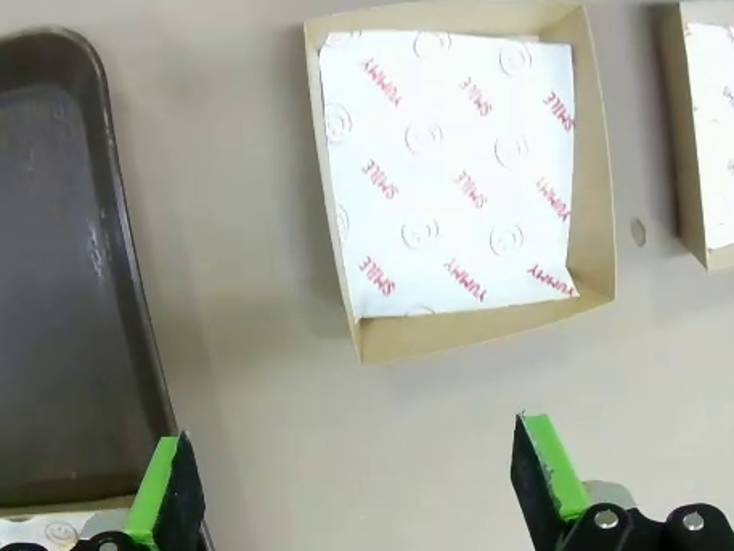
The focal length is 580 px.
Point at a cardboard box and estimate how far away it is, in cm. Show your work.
Location: (383, 339)
Edges: (441, 0), (492, 337)
Size in the image = √((492 - 441)² + (337 - 0)²) = 341 px
Physical size ≈ 15.4 cm
Depth = focal length · physical size / size in the image = 580 · 15.4 / 341 = 26.2 cm
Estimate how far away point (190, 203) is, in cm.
25.0
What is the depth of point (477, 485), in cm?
29.9
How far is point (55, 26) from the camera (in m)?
0.226
